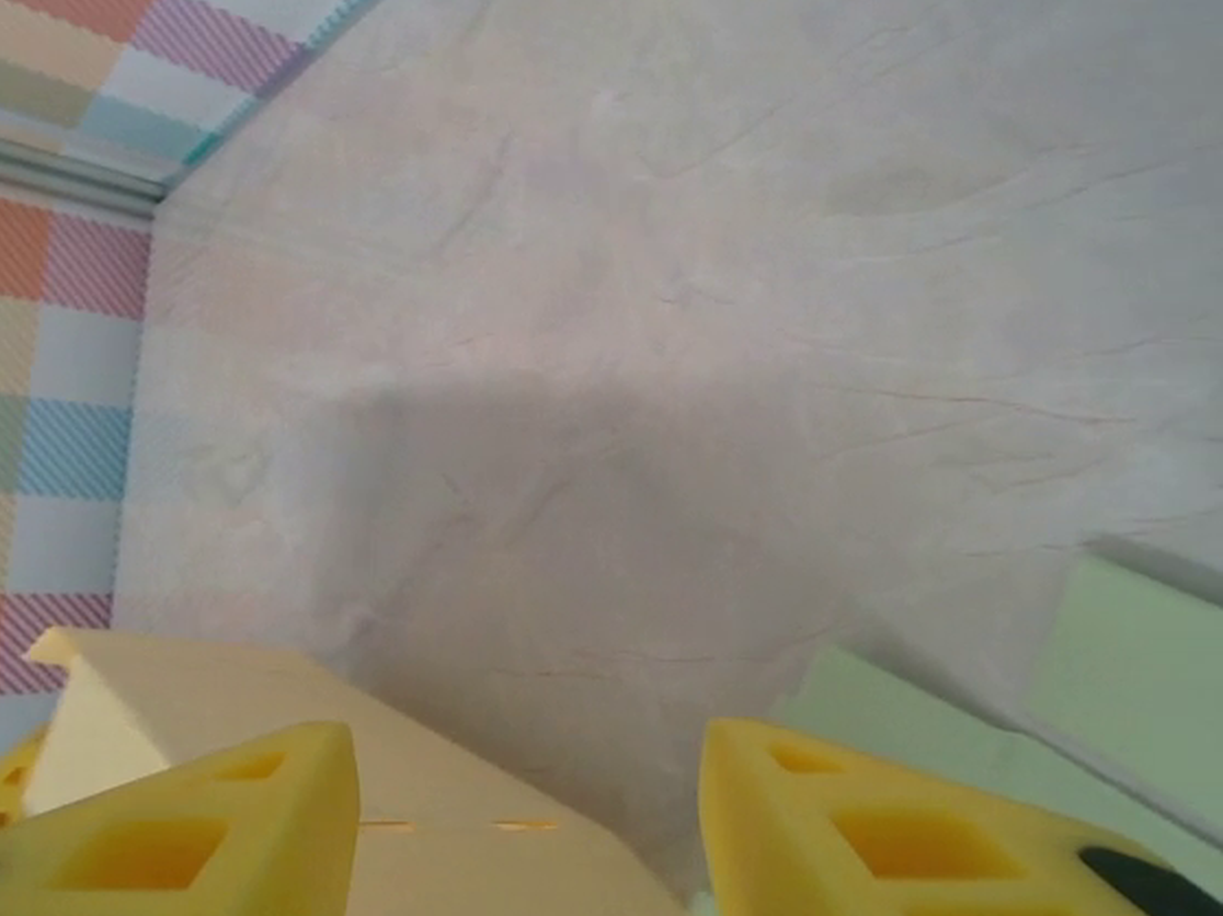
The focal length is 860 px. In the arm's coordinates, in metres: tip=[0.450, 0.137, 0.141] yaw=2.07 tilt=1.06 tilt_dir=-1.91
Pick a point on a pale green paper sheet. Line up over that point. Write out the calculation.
Pale green paper sheet: pixel (1127, 678)
Spot straight below the gripper: (1016, 708)
Error right in the picture ≈ 0.019 m
Error up in the picture ≈ 0.006 m
Picture right, in the arm's axes = (cos(yaw), sin(yaw)) = (cos(2.07), sin(2.07)) = (-0.479, 0.878)
Picture up, in the arm's axes = (-sin(yaw), cos(yaw)) = (-0.878, -0.479)
Move = error right × picture right + error up × picture up = 0.019 × (-0.479, 0.878) + 0.006 × (-0.878, -0.479) = (-0.014, 0.014) m
Goal = tip + move = (0.450, 0.137) + (-0.014, 0.014) = (0.436, 0.151) m
Length of the move = √((-0.014)² + 0.014²) = 0.01980 m
Lined up before moving (within 0.02 m)? 0.01980 < 0.02, so yes
